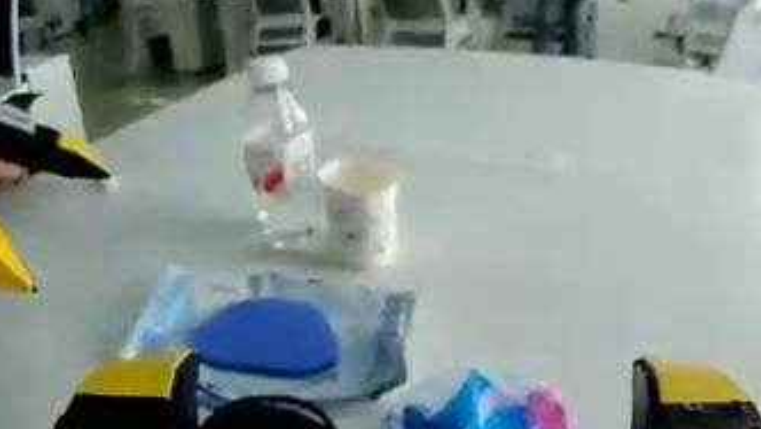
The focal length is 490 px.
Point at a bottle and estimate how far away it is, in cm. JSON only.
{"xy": [278, 150], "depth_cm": 39.4}
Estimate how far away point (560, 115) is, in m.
0.733
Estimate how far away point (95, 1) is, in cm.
440.7
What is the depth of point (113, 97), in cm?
379.0
